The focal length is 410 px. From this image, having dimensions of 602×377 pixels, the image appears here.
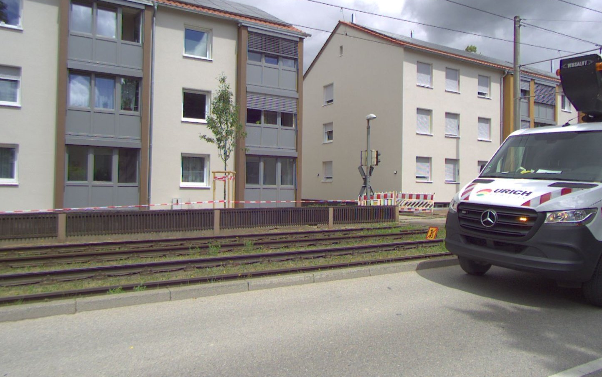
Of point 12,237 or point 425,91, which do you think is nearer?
point 12,237

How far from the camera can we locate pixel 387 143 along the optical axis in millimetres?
24031

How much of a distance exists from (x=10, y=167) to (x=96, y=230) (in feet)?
22.1

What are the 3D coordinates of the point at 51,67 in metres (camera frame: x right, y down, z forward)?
(-9.03, -4.19, 14.23)

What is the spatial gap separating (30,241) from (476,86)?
25.8 meters

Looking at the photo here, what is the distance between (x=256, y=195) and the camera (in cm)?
1819

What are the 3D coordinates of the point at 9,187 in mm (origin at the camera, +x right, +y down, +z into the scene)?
(-10126, -16, 13698)

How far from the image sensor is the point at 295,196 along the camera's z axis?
62.5 ft

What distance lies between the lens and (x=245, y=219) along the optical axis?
12352 millimetres

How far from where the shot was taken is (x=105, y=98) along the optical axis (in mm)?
15014

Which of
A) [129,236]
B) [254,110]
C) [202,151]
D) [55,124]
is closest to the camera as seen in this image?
[129,236]

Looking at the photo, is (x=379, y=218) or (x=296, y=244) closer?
(x=296, y=244)

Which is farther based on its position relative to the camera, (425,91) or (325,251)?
(425,91)

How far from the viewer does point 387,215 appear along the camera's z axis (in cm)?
1533

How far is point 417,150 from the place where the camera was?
2388cm

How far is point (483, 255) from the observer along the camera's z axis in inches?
212

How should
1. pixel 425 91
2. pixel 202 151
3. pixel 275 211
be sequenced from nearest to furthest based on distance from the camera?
pixel 275 211 → pixel 202 151 → pixel 425 91

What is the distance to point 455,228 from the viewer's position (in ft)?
19.3

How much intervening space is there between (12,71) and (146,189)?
6.07 m

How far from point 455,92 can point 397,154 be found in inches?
231

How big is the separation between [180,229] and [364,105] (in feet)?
56.5

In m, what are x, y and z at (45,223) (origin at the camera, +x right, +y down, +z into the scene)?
(-6.15, 0.80, 9.56)

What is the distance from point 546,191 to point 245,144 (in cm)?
1371
